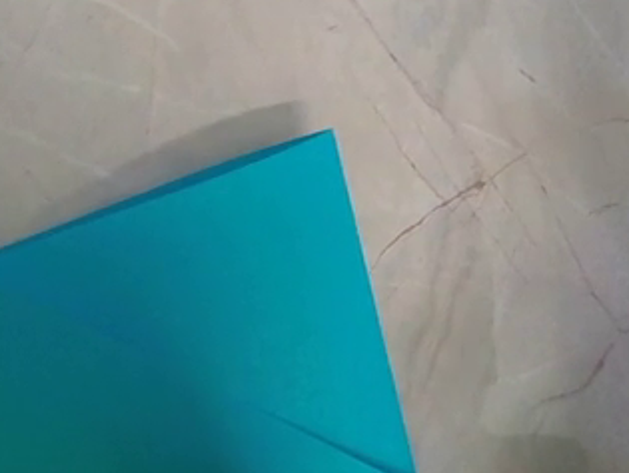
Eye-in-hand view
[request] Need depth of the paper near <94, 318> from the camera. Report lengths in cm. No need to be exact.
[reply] Roughly 8 cm
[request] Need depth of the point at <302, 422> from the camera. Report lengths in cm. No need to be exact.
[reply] Roughly 10 cm
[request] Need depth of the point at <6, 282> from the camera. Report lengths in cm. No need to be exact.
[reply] Roughly 8 cm
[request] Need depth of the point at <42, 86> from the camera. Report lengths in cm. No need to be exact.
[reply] Roughly 8 cm
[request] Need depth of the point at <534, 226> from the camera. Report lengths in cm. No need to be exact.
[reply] Roughly 15 cm
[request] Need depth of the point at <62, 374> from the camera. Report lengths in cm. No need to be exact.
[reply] Roughly 8 cm
